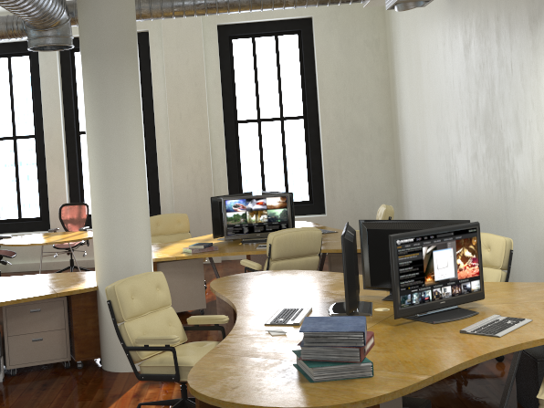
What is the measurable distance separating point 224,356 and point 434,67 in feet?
23.0

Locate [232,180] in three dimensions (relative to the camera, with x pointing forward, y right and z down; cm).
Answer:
(1376, -68, -40)

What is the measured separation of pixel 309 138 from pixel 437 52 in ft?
12.3

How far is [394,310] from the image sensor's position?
507 centimetres

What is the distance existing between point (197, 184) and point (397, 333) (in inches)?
342

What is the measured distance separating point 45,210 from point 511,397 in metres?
9.48

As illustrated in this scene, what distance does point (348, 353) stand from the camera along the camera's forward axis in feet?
13.2

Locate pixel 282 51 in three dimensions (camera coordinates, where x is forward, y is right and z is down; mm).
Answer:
(21343, 264, -4014)

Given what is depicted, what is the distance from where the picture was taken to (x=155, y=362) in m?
5.39

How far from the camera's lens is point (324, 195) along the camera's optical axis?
1378 centimetres

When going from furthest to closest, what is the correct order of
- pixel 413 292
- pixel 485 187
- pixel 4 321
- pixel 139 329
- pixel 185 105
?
pixel 185 105 → pixel 485 187 → pixel 4 321 → pixel 139 329 → pixel 413 292

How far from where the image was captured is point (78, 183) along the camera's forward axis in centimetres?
1363

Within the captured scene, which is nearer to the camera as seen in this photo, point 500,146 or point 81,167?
point 500,146

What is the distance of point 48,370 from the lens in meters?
7.16

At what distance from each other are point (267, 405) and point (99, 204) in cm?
371

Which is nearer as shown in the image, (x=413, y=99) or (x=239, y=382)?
(x=239, y=382)

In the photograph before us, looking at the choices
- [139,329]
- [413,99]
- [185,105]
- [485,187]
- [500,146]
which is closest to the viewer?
[139,329]

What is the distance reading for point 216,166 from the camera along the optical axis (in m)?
13.5

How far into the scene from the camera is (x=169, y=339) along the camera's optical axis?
207 inches

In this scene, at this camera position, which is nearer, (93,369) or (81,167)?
(93,369)

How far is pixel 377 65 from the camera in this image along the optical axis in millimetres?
13547

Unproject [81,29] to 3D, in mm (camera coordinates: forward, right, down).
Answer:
(6885, -1663, -1528)

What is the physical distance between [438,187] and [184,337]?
5.86m
